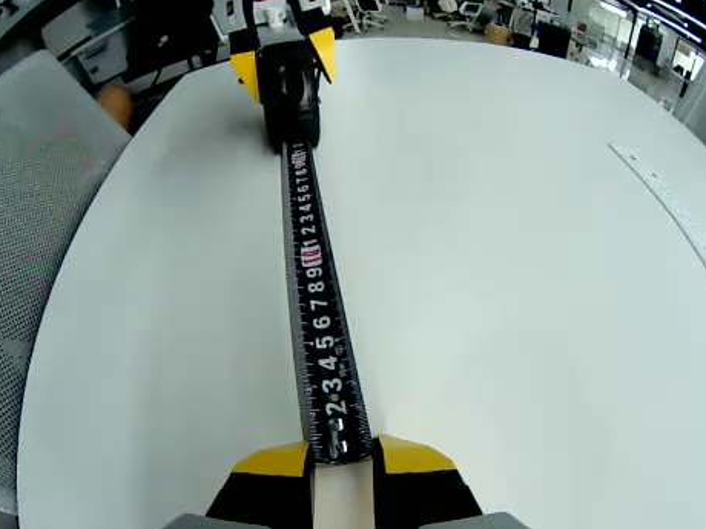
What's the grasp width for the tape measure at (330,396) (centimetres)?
Around 2.4 centimetres.
